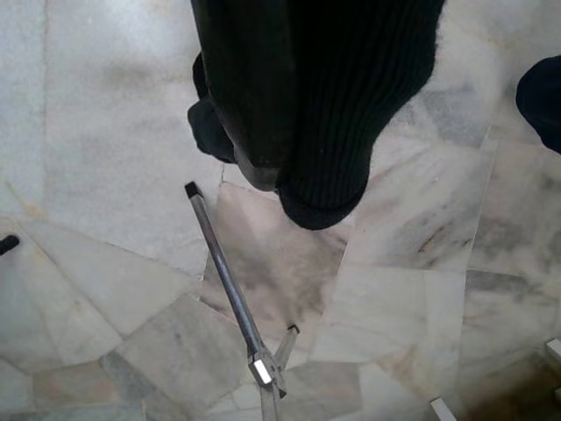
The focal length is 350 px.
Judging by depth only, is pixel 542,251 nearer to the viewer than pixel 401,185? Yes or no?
No
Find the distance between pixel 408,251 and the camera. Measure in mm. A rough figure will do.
846mm
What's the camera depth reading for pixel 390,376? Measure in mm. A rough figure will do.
1003mm
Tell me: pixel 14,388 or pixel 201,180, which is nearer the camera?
Pixel 201,180
